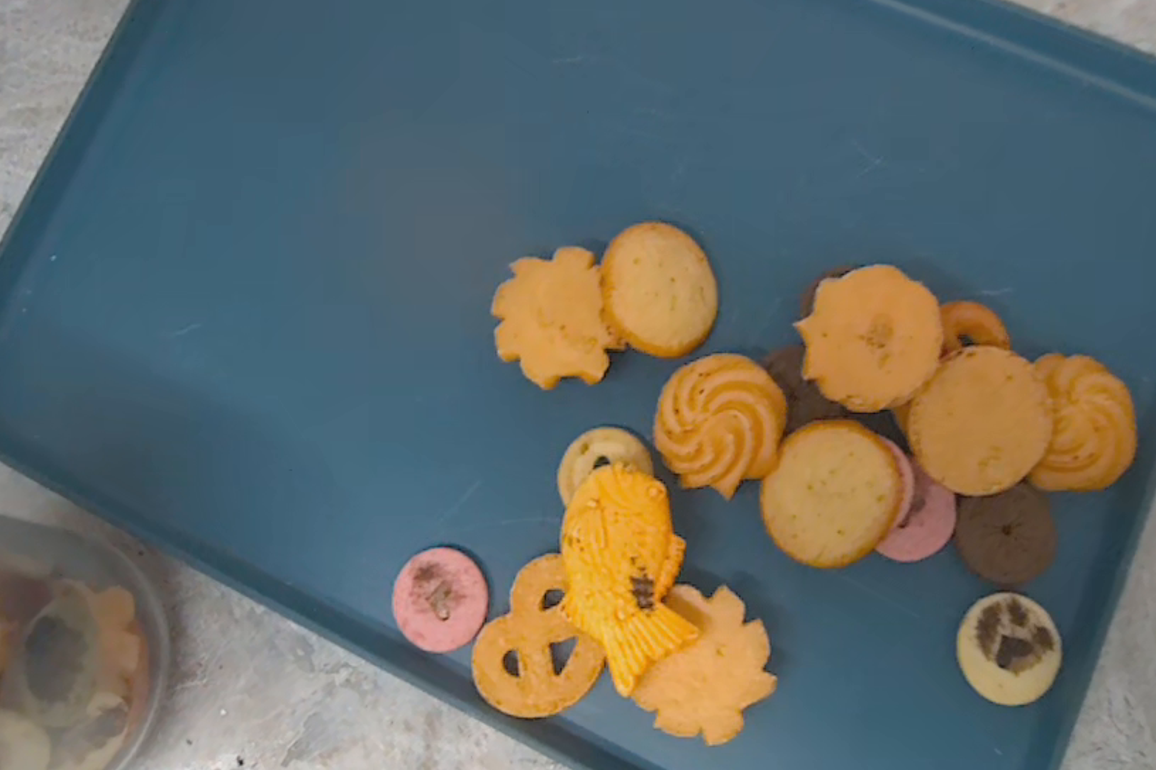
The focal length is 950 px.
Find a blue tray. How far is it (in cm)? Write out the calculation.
Position in the image: (457, 50)
Edges: (112, 37), (1132, 547)
Apparent size = √((1132 − 112)² + (547 − 37)²) = 1140 px
True size ≈ 39.0 cm
Depth = focal length × true size / apparent size = 950 × 39.0 / 1140 = 32.5 cm
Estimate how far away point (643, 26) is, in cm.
34.3
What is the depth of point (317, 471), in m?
0.322
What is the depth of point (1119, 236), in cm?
31.4
